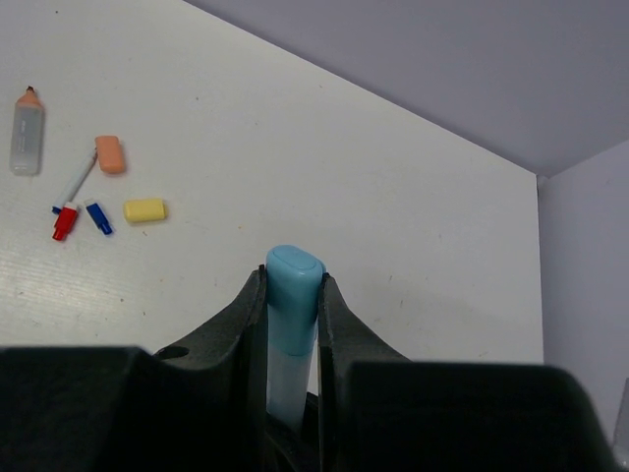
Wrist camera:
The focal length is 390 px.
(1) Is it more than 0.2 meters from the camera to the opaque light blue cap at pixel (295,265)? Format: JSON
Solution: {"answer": false}
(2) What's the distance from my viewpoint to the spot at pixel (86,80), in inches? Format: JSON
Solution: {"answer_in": 17.8}
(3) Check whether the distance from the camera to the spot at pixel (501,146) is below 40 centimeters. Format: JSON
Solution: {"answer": false}
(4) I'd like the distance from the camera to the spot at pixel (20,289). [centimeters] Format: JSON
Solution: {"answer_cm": 36.7}
